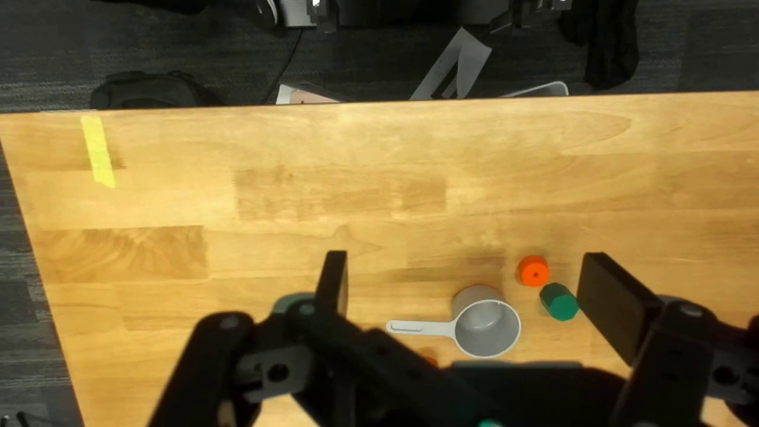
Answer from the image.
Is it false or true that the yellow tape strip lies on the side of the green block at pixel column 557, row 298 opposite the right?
true
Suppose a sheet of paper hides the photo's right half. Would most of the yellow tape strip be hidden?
no
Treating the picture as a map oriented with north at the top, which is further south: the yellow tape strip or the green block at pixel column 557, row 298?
the green block
